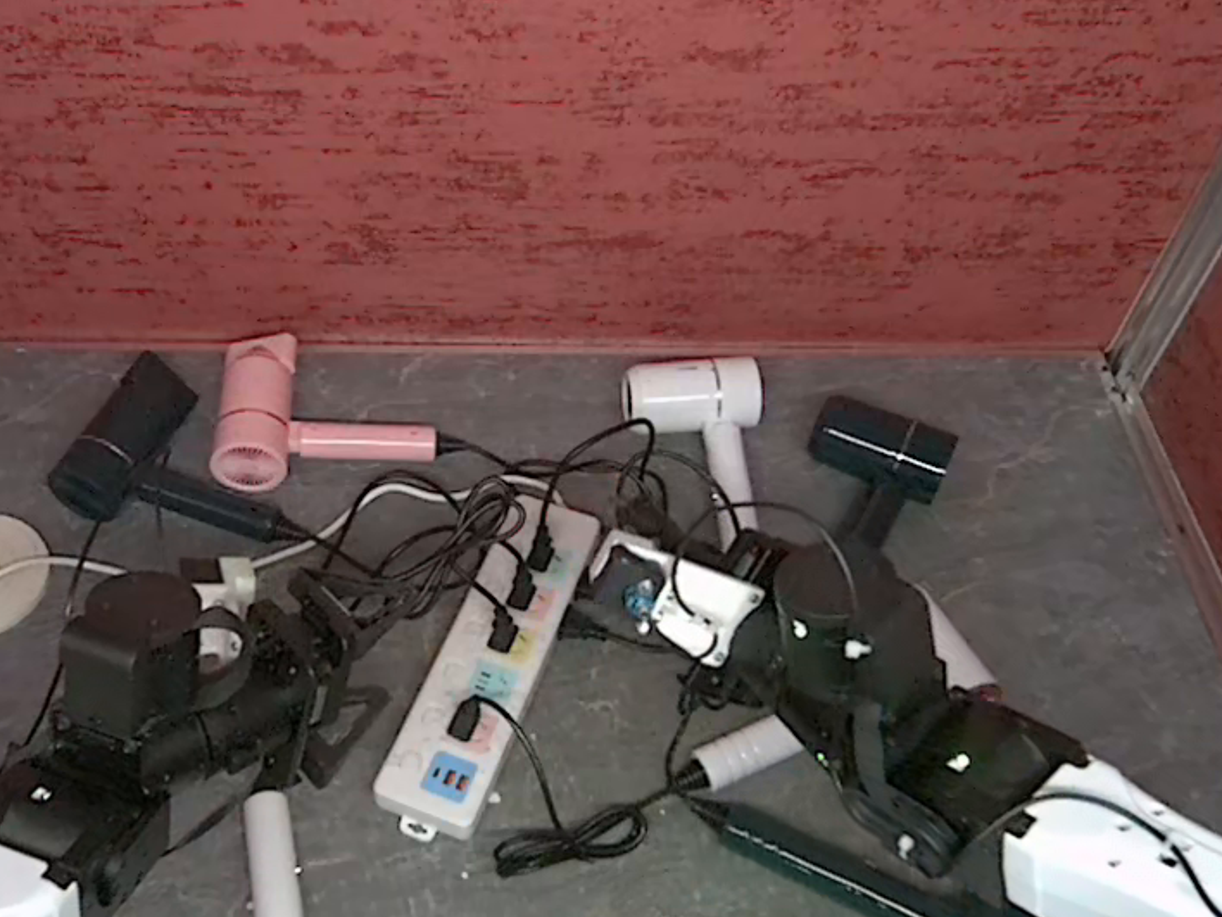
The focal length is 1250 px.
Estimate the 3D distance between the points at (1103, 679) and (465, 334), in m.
0.651
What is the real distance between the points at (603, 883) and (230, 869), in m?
0.269
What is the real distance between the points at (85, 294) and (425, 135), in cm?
38.5
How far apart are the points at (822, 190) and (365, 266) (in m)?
0.424
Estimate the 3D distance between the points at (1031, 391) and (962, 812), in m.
0.757
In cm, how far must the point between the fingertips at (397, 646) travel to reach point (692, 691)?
19.0
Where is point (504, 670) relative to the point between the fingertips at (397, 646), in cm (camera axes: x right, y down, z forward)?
7.1, 4.5, 18.8
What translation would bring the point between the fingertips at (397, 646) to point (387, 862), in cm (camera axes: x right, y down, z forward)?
-1.6, 17.4, 11.9
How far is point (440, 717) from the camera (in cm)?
94.8
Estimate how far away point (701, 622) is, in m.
0.679
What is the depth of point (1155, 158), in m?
1.091
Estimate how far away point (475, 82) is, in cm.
102.0
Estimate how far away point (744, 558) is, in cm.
70.6
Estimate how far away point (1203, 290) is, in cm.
116.3
